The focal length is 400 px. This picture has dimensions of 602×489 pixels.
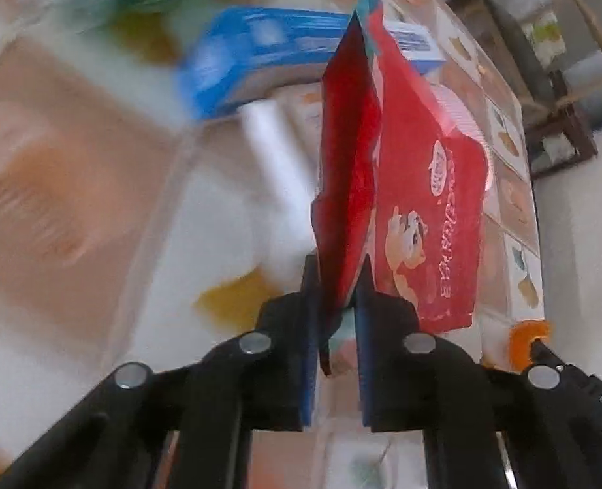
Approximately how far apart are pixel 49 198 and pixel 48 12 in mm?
89

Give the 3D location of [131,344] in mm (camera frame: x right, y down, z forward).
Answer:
(-63, 39, 139)

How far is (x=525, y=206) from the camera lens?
0.44 metres

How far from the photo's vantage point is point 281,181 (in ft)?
0.57

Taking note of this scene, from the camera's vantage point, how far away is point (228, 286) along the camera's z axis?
17.2 centimetres

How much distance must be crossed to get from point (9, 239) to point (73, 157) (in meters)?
0.04

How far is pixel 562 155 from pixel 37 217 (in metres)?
1.82

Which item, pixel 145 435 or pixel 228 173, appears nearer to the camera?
pixel 145 435

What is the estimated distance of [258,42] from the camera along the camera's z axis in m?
0.16

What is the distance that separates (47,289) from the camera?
0.401ft

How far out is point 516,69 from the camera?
1.00 m

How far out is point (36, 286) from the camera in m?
0.12

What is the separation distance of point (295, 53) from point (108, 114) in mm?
89

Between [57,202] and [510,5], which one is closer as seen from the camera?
[57,202]

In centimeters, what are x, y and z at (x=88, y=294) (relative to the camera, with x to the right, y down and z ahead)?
(-7.8, 2.1, 13.3)

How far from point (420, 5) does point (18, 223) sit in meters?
0.48

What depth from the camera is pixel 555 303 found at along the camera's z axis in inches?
59.55

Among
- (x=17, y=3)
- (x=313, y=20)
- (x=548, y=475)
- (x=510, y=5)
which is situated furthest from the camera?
(x=510, y=5)

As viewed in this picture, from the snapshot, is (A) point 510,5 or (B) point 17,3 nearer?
(B) point 17,3

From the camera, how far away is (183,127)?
176 millimetres

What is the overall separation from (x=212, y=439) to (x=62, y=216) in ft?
0.36

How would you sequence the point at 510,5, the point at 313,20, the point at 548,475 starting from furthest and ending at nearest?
the point at 510,5, the point at 313,20, the point at 548,475

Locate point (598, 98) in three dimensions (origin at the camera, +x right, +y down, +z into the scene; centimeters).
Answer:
(158.4, -71.2, 161.3)
